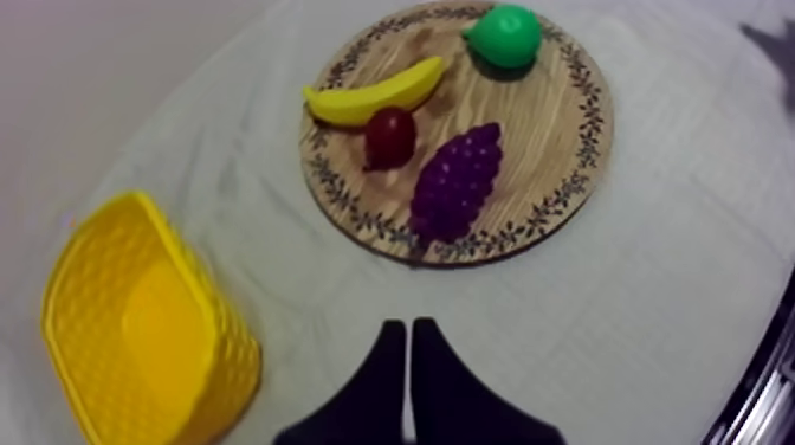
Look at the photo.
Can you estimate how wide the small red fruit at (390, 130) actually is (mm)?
47 millimetres.
